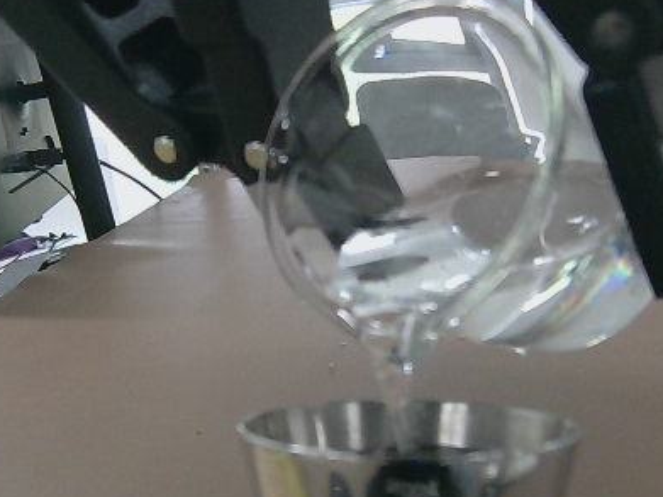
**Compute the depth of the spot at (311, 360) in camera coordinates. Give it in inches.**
23.1 in

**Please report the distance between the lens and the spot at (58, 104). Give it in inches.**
38.9 in

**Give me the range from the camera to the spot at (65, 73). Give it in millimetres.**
163 mm

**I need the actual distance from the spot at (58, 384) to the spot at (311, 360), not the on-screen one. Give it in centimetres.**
19.9 cm

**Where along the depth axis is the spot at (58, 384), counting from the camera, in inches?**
24.0 in

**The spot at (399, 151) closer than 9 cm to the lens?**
No

